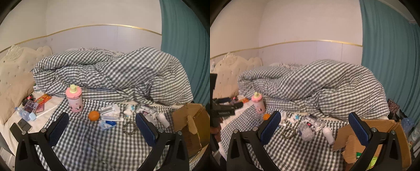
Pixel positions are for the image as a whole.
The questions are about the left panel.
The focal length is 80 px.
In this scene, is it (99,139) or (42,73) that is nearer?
(99,139)

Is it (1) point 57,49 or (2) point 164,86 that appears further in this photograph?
(1) point 57,49

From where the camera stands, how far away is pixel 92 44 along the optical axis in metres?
1.130

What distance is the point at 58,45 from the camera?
1.199m

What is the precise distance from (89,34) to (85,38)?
0.100m

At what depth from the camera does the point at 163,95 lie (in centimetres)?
38.4

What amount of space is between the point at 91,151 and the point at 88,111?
0.764 ft

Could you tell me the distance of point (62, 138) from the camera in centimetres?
29.1

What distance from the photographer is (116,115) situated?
1.291 feet

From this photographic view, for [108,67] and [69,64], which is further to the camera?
[69,64]

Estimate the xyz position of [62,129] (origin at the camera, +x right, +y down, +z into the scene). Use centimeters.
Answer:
(-4.9, 4.8, 8.3)

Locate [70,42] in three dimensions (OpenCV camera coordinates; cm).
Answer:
(-54.3, -81.4, 115.1)

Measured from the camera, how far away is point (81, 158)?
0.743 feet

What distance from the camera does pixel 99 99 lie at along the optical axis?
49.1 centimetres

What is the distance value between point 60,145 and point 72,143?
58 mm

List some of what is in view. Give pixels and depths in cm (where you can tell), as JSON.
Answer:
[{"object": "white tube", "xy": [111, 118], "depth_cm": 37.4}, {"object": "metal chain", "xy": [129, 128]}, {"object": "bunched gingham duvet", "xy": [118, 77], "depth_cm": 40.7}, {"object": "flat blue-and-white packet", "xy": [107, 124], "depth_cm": 35.4}]

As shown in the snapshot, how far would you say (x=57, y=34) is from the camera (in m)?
1.067

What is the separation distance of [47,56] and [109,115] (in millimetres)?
1496
